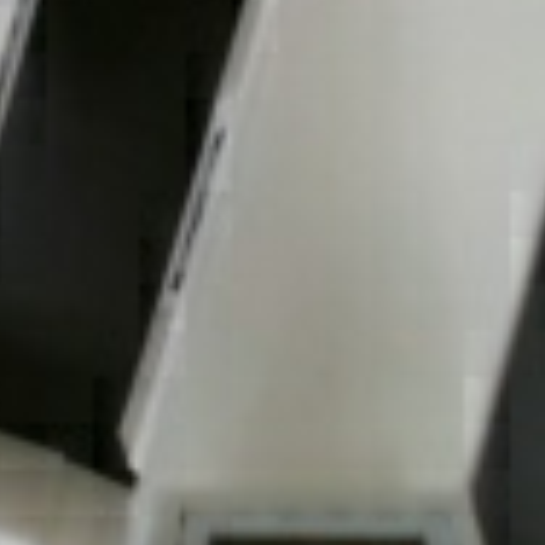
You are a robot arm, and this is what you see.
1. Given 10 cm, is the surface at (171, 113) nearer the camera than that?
No
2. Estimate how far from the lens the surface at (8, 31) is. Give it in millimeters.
175 mm
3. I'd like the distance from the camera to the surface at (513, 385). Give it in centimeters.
21.6 cm
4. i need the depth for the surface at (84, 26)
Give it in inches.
8.1 in
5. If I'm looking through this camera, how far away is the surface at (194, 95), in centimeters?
20.7 cm
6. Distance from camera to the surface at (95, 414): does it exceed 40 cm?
No
